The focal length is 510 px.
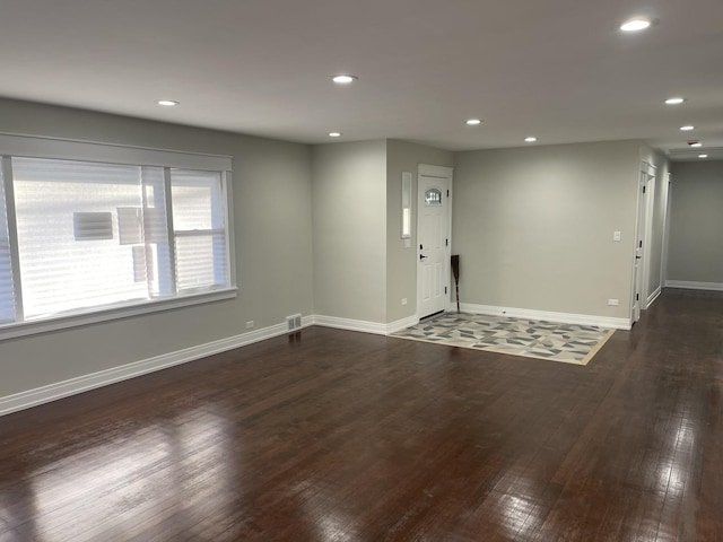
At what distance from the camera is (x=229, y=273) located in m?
5.66

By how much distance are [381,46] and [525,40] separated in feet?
2.33

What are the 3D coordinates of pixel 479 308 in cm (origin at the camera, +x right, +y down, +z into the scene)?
(175, 56, 750)

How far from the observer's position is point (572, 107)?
4168mm

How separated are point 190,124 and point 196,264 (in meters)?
1.42

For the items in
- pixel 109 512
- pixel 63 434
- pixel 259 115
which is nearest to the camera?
pixel 109 512

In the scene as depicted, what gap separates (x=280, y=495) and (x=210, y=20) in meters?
2.37

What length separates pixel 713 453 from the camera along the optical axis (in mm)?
3162

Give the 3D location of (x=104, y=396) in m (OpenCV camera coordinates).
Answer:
(-2.15, 1.05, 4.24)

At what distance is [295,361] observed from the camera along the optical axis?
5188mm

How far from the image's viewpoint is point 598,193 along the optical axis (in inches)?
254

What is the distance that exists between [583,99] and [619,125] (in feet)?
5.10

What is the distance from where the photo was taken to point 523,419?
3.70m

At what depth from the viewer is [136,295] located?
480 centimetres

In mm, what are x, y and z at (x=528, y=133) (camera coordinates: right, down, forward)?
(1857, -1529, 5652)

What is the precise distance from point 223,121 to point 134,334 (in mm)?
2165

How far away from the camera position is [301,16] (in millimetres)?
2176

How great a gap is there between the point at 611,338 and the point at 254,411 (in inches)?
168

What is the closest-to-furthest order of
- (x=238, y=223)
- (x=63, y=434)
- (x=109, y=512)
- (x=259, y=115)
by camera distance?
(x=109, y=512), (x=63, y=434), (x=259, y=115), (x=238, y=223)

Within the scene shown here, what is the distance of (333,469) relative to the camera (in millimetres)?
3006

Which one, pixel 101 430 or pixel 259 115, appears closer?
pixel 101 430

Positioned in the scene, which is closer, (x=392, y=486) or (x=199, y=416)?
(x=392, y=486)

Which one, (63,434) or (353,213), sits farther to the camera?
(353,213)
